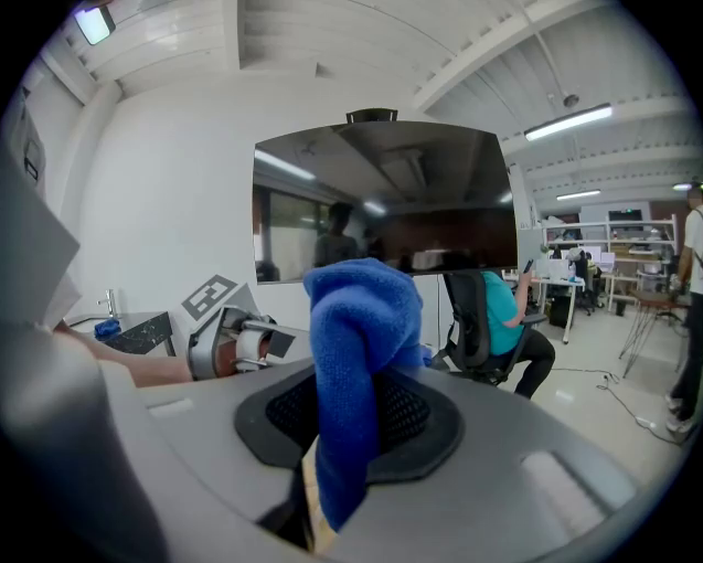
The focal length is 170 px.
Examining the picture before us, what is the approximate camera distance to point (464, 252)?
0.605 m

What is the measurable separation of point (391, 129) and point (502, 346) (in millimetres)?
1288

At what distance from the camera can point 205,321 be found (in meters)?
0.107

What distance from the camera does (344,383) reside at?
0.265 feet

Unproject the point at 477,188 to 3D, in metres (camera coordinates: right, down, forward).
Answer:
(0.548, -0.404, 0.556)

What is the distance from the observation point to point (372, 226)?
62.5 cm

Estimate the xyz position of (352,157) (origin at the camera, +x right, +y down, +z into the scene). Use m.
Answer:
(0.003, -0.513, 0.587)

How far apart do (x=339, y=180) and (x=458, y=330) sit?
1.118 m

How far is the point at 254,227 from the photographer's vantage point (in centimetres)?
66.1

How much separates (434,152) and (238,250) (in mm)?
1165

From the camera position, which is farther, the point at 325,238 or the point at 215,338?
the point at 325,238

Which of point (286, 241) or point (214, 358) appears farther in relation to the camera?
point (286, 241)

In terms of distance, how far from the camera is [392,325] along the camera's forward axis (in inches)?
3.24

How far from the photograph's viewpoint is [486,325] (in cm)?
77.0

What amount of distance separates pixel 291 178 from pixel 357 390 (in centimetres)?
77.8

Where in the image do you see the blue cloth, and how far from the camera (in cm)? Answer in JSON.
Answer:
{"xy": [358, 331], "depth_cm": 8.2}

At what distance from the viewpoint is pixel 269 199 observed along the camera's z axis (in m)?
0.638

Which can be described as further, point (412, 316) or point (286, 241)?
point (286, 241)
